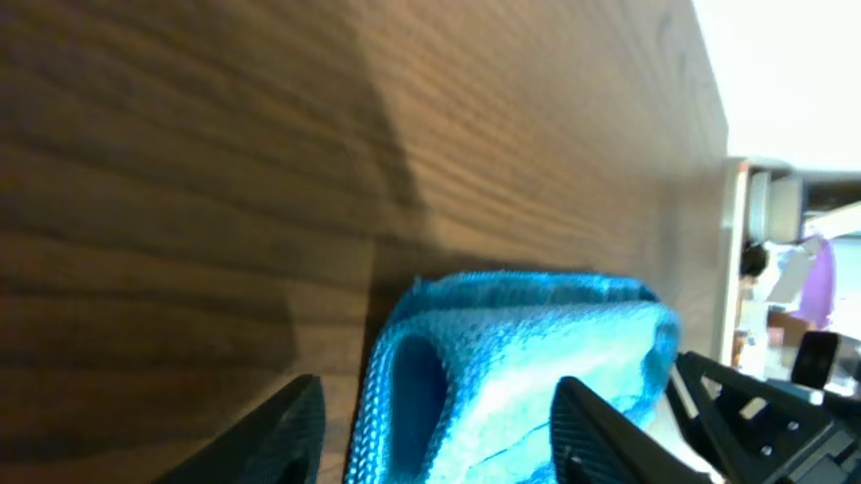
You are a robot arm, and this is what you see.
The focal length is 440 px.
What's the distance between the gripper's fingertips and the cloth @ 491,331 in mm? 35 mm from the fingertips.
